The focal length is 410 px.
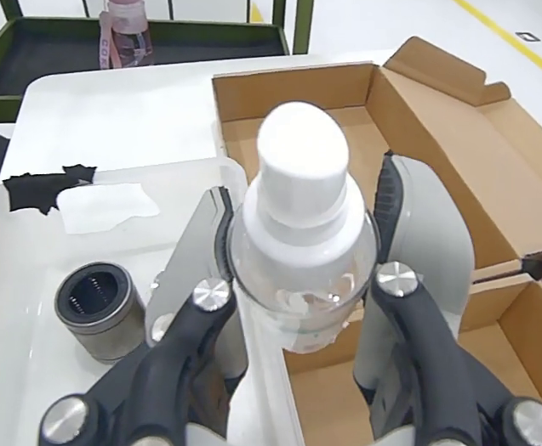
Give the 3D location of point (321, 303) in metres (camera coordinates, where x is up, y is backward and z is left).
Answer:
(-0.019, -0.098, -0.011)

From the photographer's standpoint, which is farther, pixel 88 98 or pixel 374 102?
pixel 88 98

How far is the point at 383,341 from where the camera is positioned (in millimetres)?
88

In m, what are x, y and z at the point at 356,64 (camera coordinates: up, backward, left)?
(0.204, -0.501, -0.105)

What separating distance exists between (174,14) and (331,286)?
2163 mm

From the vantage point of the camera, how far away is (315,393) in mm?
321

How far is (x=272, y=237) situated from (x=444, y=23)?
253.1 centimetres

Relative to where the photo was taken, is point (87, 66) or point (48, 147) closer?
point (48, 147)

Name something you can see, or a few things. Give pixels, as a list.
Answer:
- linear bearing (96, 305)
- small clear bottle (305, 200)

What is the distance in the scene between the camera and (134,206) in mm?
363

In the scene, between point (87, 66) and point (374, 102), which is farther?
point (87, 66)

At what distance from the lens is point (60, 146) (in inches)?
19.89

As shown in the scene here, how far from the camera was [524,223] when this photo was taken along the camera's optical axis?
36.4 cm

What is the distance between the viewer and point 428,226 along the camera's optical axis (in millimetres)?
98

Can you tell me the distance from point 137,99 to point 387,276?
548 mm

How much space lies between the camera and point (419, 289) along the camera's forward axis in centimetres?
8.5

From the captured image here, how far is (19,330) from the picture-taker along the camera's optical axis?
0.356 meters

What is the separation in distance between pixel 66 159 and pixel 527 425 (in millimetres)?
522
